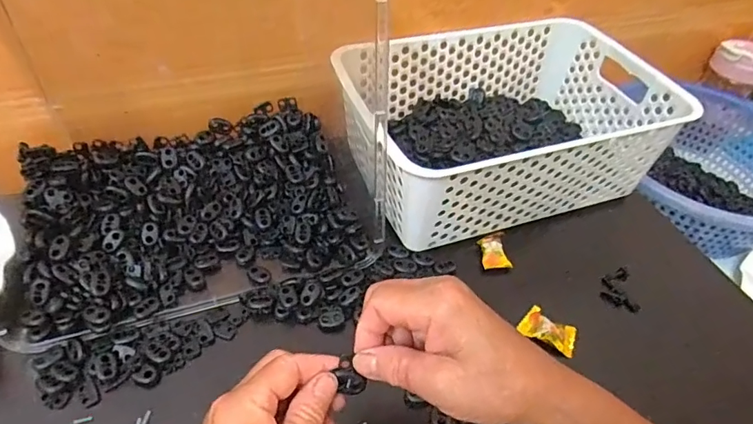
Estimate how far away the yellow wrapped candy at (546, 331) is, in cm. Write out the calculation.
Edge pixels: (522, 318), (574, 348)
Physical size ≈ 4.9 cm
Size in the image = sqrt((574 - 522)^2 + (348 - 318)^2) = 60 px
Focal length ≈ 500 px
Distance = focal length * physical size / size in the image = 500 * 4.9 / 60 = 40.8 cm
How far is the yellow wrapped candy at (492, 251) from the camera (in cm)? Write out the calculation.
Edge pixels: (488, 234), (498, 269)
Physical size ≈ 3.3 cm
Size in the image = sqrt((498 - 488)^2 + (269 - 234)^2) = 36 px
Distance = focal length * physical size / size in the image = 500 * 3.3 / 36 = 45.8 cm
